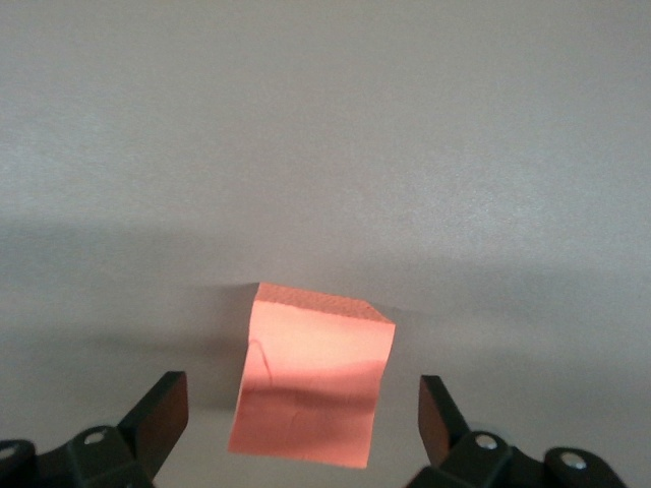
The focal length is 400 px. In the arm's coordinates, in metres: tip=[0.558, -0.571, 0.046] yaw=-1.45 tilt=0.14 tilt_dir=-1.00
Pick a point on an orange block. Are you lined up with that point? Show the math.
Orange block: at (310, 392)
Spot straight below the gripper: (303, 397)
Error right in the picture ≈ 0.002 m
Error up in the picture ≈ 0.006 m
Picture right, in the arm's axes = (cos(yaw), sin(yaw)) = (cos(-1.45), sin(-1.45)) = (0.121, -0.993)
Picture up, in the arm's axes = (-sin(yaw), cos(yaw)) = (0.993, 0.121)
Move = error right × picture right + error up × picture up = 0.002 × (0.121, -0.993) + 0.006 × (0.993, 0.121) = (0.006, -0.001) m
New position = tip + move = (0.558, -0.571) + (0.006, -0.001) = (0.564, -0.572) m
Length of the move = √(0.006² + (-0.001)²) = 0.006 m
Lined up (within 0.02 m)? 0.006 < 0.02, so yes
